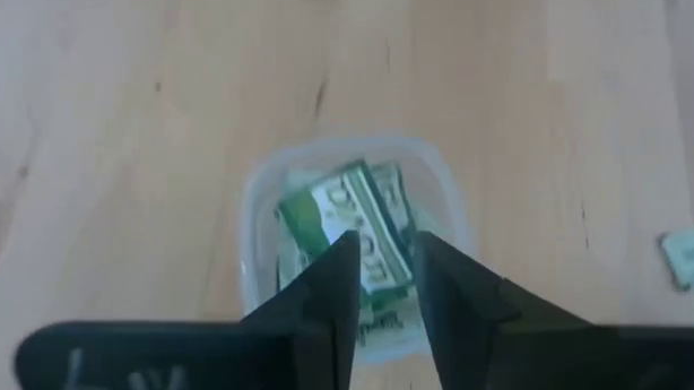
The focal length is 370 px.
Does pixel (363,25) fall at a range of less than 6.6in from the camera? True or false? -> false
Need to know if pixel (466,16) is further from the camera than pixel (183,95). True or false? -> true
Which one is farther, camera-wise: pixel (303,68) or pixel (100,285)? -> pixel (303,68)
